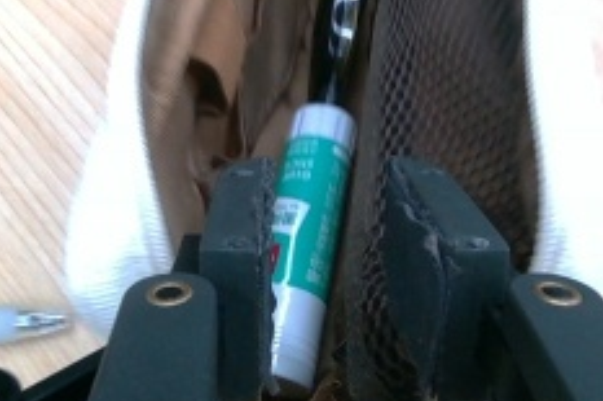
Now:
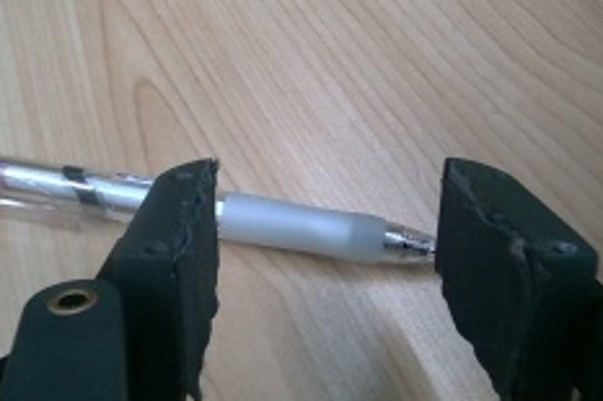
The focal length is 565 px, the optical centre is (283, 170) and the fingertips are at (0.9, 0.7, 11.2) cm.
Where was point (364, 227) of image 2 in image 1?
out of view
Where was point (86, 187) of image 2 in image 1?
out of view
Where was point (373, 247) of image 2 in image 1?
[8, 330]
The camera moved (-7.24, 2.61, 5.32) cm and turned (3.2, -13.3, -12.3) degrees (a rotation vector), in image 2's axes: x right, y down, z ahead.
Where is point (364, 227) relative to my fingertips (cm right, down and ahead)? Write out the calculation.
In image 1: out of view, so can't triangulate
Depth ≈ 13.0 cm
Right of the camera = (x - centre x) * depth / focal length = (364 - 283) * 13.0 / 565 = 1.9 cm
Down from the camera = (y - centre y) * depth / focal length = (227 - 170) * 13.0 / 565 = 1.3 cm
From the fingertips = (right, down, depth) - fingertips = (1.9, 1.3, 13.0) - (0.9, 0.7, 11.2) = (1.0, 0.6, 1.8) cm
If I closed now, would that point be between the fingertips? maybe
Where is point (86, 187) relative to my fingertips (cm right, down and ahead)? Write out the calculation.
In image 1: out of view, so can't triangulate
Depth ≈ 13.9 cm
Right of the camera = (x - centre x) * depth / focal length = (86 - 283) * 13.9 / 565 = -4.8 cm
Down from the camera = (y - centre y) * depth / focal length = (187 - 170) * 13.9 / 565 = 0.4 cm
From the fingertips = (right, down, depth) - fingertips = (-4.8, 0.4, 13.9) - (0.9, 0.7, 11.2) = (-5.7, -0.3, 2.7) cm
If I closed now, would that point be between the fingertips? no
